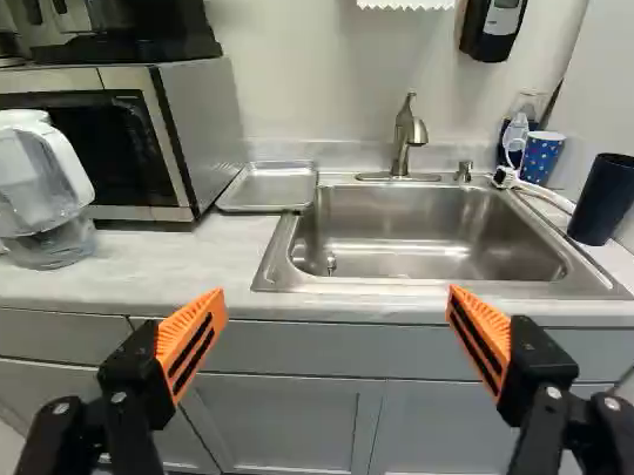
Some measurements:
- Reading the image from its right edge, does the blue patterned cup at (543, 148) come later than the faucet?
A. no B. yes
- A
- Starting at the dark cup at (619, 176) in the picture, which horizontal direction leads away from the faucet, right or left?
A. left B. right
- B
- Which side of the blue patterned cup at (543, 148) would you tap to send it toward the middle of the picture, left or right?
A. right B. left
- A
